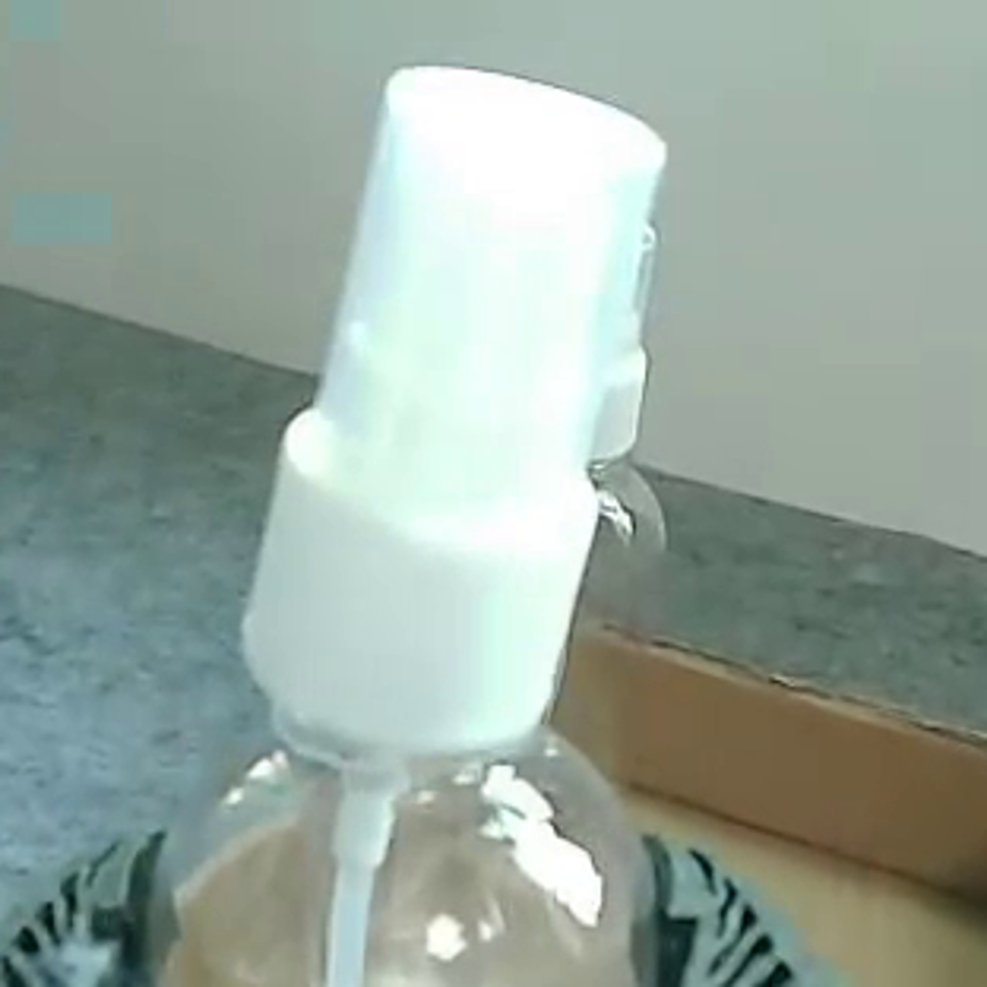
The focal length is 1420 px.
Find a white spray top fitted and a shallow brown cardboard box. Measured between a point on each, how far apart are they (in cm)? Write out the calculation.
White spray top fitted: pixel (431, 517), depth: about 8.6 cm
Shallow brown cardboard box: pixel (937, 858), depth: about 31.5 cm
Gap in the image plane: about 12.5 cm
Depth gap = 31.5 - 8.6 = 22.9 cm
Distance = sqrt(gap in the image plane^2 + depth gap^2) = sqrt(12.5^2 + 22.9^2) = 26.1 cm
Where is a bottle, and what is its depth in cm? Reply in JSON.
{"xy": [403, 928], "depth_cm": 9.7}
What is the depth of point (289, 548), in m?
0.09
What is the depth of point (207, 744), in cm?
35.1
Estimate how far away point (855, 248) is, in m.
0.43
